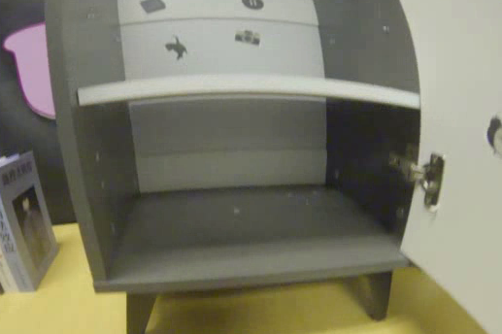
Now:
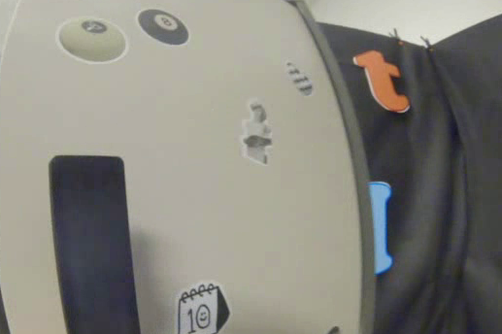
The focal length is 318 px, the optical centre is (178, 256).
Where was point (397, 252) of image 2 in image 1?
hidden
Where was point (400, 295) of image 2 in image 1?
hidden
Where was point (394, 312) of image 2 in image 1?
hidden
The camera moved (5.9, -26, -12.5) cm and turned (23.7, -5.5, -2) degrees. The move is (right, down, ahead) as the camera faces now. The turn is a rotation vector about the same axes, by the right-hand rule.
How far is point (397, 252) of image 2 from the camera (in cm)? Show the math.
Match in image 1: hidden, so can't triangulate
Estimated depth ≈ 85.5 cm
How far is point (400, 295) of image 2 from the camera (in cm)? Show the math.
Match in image 1: hidden, so can't triangulate
Estimated depth ≈ 87.2 cm
